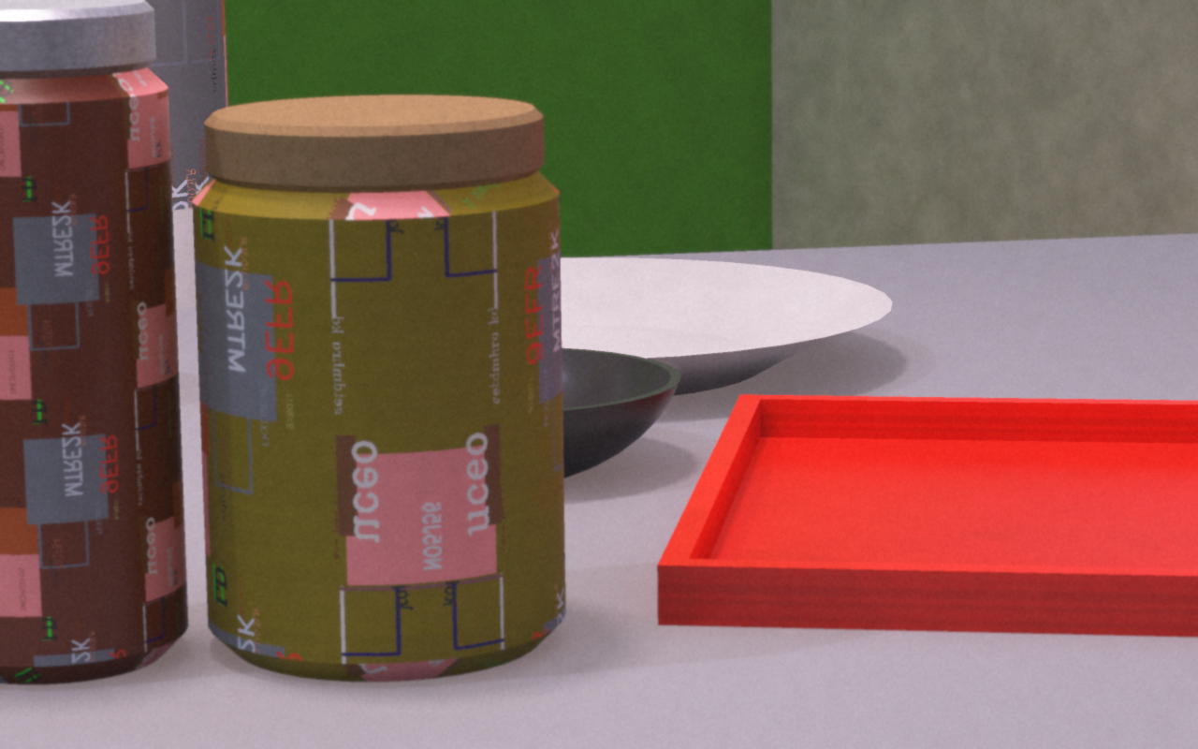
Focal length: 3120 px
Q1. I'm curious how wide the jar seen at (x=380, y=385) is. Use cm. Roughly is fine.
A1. 8 cm

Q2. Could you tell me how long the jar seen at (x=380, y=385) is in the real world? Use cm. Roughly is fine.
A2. 14 cm

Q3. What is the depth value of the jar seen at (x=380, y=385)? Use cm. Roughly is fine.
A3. 70 cm

